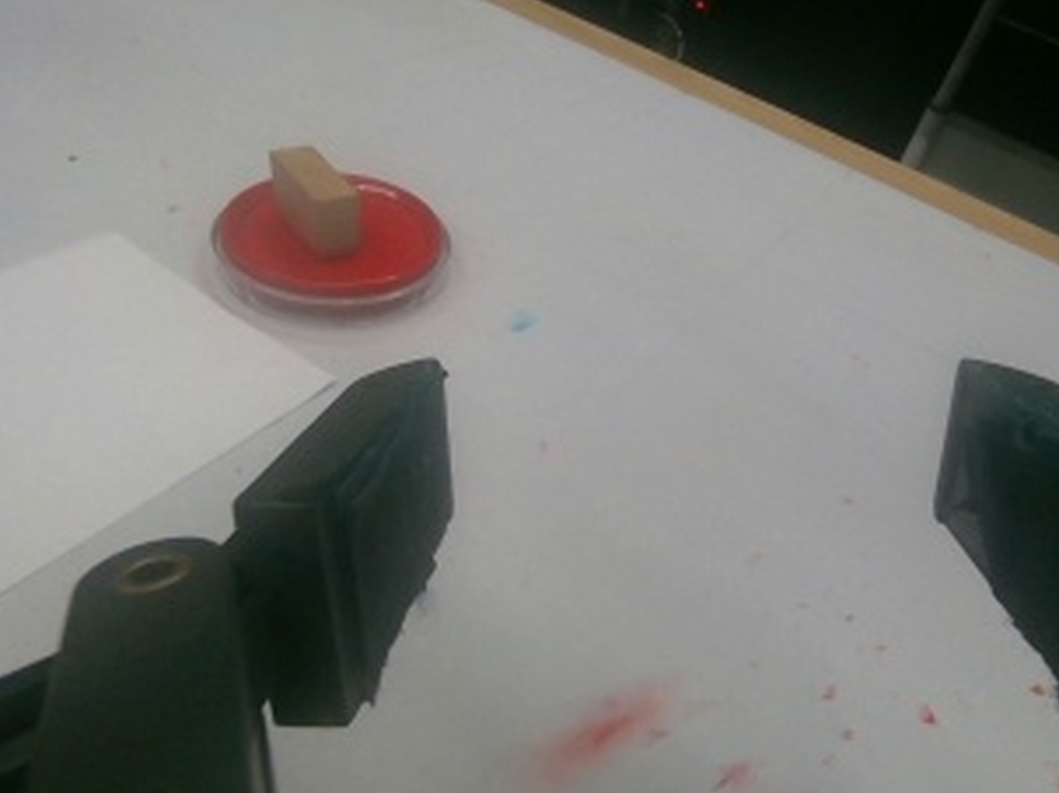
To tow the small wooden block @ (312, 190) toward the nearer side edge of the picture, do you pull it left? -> yes
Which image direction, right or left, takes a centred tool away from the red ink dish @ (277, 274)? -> right
